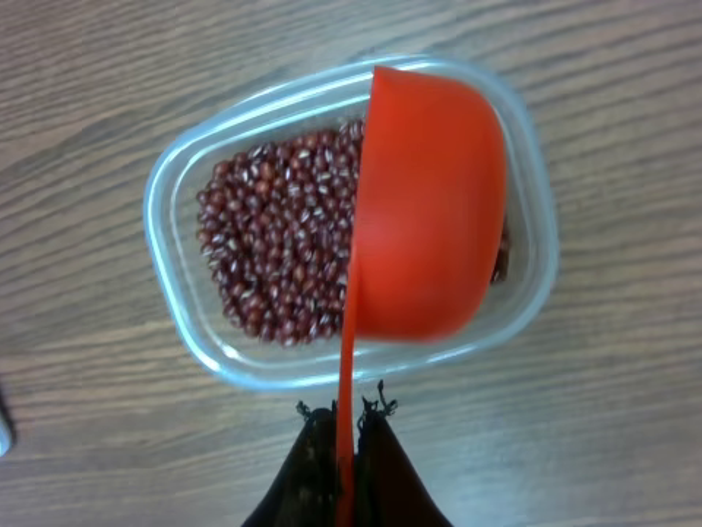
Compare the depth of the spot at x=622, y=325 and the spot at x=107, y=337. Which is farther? the spot at x=107, y=337
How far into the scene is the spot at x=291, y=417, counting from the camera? roughly 28.1 cm
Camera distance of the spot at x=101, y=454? roughly 30.4 cm
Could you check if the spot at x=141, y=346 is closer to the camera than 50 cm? yes
